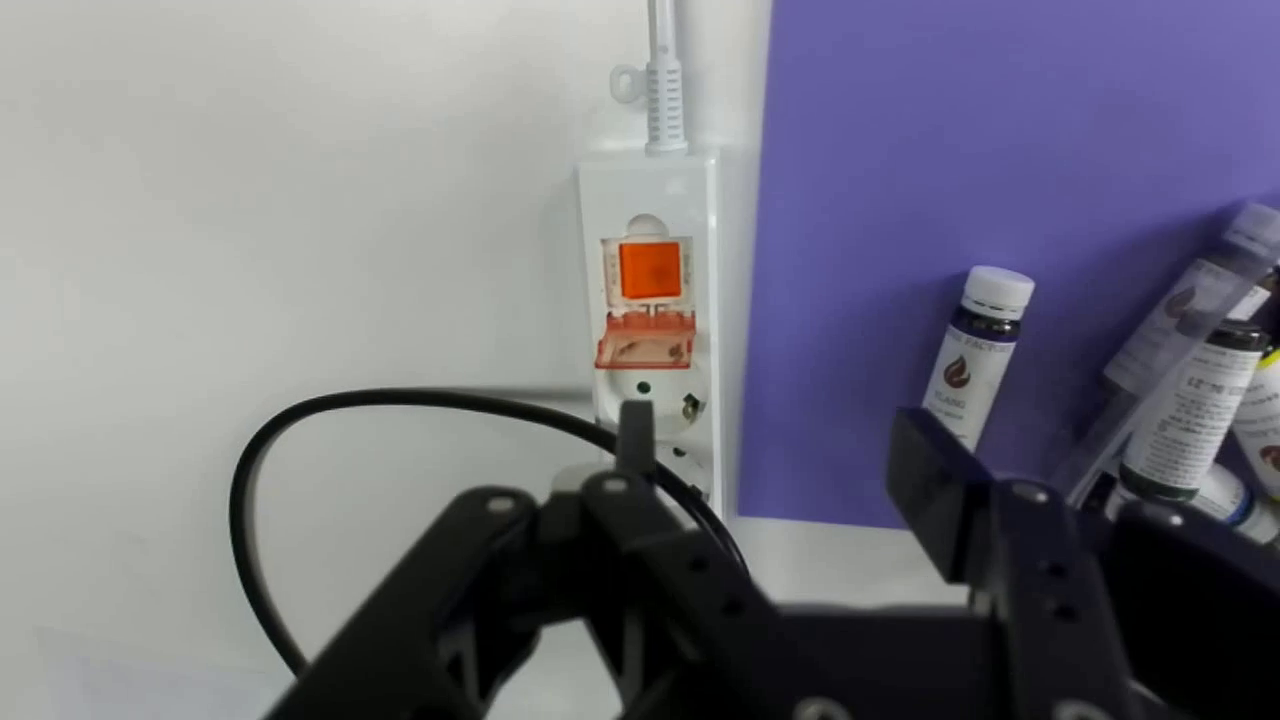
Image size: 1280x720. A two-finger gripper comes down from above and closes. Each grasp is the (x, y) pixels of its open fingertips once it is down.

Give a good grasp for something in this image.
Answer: [[908, 331], [1026, 353]]

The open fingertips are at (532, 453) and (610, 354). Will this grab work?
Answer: No

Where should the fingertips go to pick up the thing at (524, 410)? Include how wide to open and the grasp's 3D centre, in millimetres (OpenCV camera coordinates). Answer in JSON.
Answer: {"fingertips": [[537, 350], [568, 463]], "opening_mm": 53, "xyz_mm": [-38, 19, 308]}

